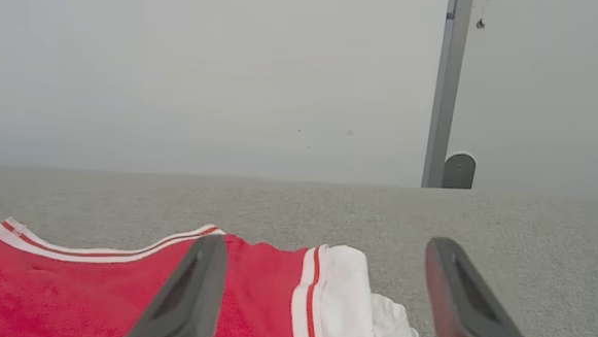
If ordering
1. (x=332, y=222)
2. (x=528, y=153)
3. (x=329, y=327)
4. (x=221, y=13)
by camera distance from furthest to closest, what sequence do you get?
(x=528, y=153) > (x=221, y=13) > (x=332, y=222) > (x=329, y=327)

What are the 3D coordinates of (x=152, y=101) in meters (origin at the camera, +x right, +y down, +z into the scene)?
(-0.178, -0.081, 0.634)

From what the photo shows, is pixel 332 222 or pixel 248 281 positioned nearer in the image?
pixel 248 281

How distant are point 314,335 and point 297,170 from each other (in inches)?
15.84

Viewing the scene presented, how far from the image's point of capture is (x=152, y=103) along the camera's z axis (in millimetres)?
636

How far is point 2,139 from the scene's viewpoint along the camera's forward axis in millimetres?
682

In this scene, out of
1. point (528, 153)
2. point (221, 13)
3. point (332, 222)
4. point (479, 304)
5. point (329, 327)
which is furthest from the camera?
point (528, 153)

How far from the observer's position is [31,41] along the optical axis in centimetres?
61.0

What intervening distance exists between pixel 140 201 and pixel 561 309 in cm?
32.6

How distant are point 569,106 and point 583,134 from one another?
48 mm

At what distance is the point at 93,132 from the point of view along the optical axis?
2.177ft

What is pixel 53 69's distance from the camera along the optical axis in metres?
0.625

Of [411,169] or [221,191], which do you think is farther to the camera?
[411,169]

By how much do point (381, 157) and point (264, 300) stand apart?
379 mm

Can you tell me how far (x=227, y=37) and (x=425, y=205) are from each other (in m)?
0.305

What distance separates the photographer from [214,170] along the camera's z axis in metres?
0.676

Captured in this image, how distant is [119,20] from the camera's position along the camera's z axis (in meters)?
0.587

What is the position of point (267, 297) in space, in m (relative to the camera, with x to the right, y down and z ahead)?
(-0.019, 0.077, 0.300)

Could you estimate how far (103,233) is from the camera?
382 millimetres

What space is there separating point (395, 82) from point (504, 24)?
0.155 metres

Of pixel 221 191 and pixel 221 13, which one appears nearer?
pixel 221 191

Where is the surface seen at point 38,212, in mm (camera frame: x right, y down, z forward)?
(-208, 36, 412)

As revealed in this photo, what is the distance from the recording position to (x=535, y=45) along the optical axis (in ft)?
2.025
